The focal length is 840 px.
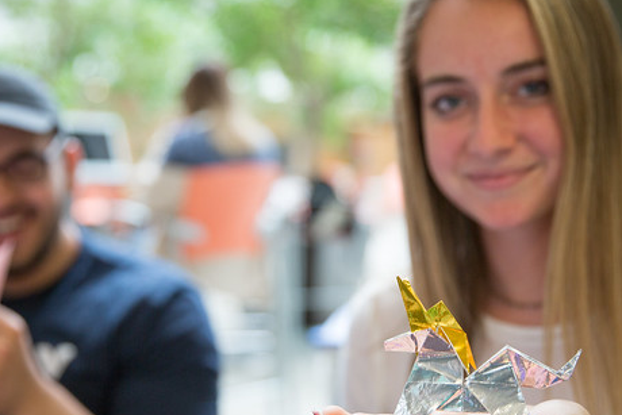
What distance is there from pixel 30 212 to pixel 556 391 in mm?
813

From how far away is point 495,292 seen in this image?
2.83 feet

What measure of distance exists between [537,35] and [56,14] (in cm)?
551

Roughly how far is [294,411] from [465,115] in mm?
2772

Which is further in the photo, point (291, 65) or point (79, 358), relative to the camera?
point (291, 65)

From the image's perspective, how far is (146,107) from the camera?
6249 millimetres

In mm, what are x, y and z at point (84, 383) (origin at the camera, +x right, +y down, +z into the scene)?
(-298, 232, 1106)

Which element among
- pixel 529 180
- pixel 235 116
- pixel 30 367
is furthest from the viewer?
pixel 235 116

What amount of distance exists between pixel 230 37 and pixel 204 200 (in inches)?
110

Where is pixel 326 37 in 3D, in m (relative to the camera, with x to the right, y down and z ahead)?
(0.10, -1.09, 5.36)

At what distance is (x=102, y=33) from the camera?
5947mm

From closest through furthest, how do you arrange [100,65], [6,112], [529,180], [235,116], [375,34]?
[529,180] < [6,112] < [235,116] < [375,34] < [100,65]

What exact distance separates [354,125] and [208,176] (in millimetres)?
2713

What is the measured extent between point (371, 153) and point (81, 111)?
2.17 meters

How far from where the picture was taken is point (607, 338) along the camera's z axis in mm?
761

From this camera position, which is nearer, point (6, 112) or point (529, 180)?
point (529, 180)

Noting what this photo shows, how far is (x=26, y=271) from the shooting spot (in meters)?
1.19

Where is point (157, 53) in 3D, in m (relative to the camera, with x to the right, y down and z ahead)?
(-1.11, -1.11, 6.09)

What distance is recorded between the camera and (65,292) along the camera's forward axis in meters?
1.18

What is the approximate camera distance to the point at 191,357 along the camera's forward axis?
1126mm

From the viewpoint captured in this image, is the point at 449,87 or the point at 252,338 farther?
the point at 252,338

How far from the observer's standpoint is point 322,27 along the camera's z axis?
5.22 metres

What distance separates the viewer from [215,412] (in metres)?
1.13
